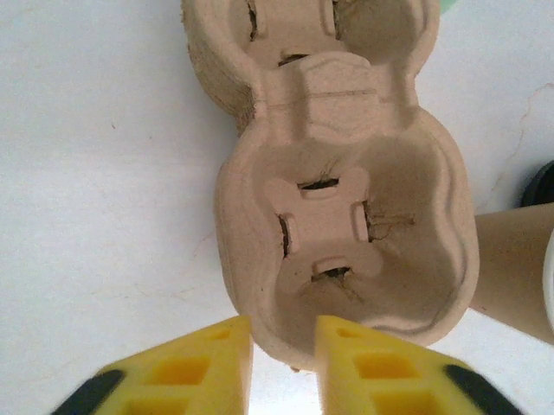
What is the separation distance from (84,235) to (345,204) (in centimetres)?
14.1

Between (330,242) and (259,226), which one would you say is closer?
(259,226)

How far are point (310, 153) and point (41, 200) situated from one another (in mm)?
145

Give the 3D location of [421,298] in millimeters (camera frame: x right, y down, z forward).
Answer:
(61, 39, 144)

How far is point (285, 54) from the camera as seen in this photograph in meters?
0.16

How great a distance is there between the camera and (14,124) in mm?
177

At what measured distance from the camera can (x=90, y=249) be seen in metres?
0.18

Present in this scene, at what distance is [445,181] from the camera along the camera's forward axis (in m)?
0.14

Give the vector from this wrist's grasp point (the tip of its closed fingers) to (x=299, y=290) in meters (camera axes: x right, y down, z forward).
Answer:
(0.009, 0.005, 0.069)

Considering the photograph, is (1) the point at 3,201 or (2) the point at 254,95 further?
(1) the point at 3,201

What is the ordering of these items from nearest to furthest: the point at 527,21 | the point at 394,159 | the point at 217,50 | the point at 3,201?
1. the point at 217,50
2. the point at 394,159
3. the point at 3,201
4. the point at 527,21

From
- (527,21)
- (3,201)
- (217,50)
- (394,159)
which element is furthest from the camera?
(527,21)

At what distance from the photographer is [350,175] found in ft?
0.56

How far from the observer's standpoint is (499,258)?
18.9cm

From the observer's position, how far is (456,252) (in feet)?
0.45

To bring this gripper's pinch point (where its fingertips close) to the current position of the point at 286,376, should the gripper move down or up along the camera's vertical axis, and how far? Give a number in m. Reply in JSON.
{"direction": "down", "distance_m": 0.070}

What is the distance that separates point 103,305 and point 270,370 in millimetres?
104

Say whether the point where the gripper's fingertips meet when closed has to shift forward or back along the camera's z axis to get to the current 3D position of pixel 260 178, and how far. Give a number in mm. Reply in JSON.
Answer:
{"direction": "forward", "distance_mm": 51}

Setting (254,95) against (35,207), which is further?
(35,207)

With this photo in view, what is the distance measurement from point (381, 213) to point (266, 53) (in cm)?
9.5

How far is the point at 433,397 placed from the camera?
57 millimetres

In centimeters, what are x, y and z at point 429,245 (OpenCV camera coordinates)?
(6.5, 1.6, 14.4)

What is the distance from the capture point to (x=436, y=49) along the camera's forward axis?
0.816ft

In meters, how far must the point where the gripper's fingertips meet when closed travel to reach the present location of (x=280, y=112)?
0.08

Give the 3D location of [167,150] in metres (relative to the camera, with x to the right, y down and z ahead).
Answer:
(-0.064, -0.032, 0.197)

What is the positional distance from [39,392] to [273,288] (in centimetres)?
14.6

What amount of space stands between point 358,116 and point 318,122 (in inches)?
0.68
